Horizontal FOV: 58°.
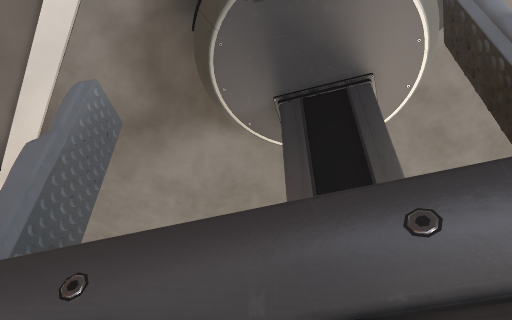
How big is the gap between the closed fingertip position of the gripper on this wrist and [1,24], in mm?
308

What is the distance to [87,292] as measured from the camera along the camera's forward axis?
0.218ft

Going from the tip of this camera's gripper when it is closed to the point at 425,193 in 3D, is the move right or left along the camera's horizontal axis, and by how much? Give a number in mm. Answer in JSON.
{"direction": "right", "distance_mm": 20}

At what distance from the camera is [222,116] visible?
1409mm

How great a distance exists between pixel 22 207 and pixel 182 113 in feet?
4.300

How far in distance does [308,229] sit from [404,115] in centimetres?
142.9

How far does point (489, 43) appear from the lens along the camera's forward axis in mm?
107

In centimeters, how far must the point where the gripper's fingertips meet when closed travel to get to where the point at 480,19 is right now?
6.3

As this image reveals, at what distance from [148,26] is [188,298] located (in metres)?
1.243

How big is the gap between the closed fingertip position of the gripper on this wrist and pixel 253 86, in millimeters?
903

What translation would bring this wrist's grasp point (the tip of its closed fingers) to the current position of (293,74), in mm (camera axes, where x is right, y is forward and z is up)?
(80, 873, 158)

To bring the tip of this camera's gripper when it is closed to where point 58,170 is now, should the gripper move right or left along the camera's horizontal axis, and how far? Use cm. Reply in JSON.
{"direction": "left", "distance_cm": 5.5}

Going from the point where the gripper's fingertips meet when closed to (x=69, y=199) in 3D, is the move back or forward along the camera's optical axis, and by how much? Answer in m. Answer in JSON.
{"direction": "back", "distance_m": 0.026}

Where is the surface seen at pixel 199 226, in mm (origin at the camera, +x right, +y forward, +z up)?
(-9, 70, -10)

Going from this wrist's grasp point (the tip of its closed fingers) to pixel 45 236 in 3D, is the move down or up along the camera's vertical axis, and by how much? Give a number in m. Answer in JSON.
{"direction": "down", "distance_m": 0.051}

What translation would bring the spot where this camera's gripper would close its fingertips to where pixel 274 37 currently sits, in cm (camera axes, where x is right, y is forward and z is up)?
(3.6, 81.4, 22.4)

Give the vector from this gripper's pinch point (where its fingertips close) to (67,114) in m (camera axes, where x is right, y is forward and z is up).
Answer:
(-0.060, -0.011, -0.019)

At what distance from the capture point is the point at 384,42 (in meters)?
0.972

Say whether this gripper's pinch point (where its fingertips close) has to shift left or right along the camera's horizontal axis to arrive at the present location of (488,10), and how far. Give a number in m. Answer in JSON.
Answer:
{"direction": "right", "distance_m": 0.055}

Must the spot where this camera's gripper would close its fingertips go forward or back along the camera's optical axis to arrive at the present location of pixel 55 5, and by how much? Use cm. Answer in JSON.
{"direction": "forward", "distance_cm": 20.1}
